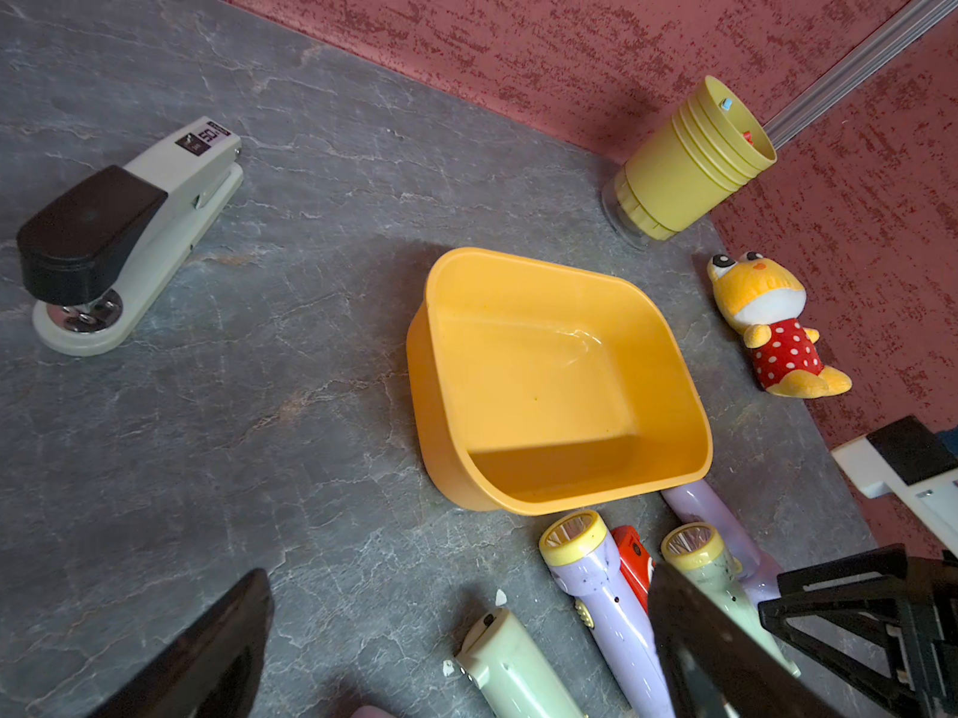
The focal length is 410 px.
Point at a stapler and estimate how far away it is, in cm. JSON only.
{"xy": [106, 246], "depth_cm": 17.1}
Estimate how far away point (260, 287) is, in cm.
26.0
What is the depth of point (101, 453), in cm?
18.8
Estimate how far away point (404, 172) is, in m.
0.373
